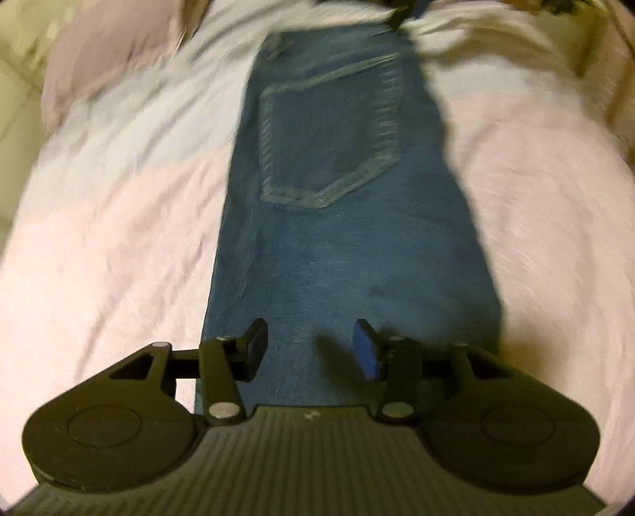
<question>Distance of pixel [333, 13] from the lens?</question>
<answer>12.3 inches.</answer>
<question>How much more remote from the camera is pixel [266, 391] than pixel [496, 452]?</question>
<answer>5.5 inches.</answer>
<question>Judging from the image, how far is pixel [266, 391] from pixel [256, 21]?</question>
<answer>21.5 inches.</answer>
<question>Quick sanity check: pixel [144, 47] more than 10 inches out from the camera? (Y/N)</question>
<answer>Y.</answer>
<question>Give an estimate of the distance between pixel [218, 469] and pixel [333, 13].</question>
<answer>19.4 inches.</answer>
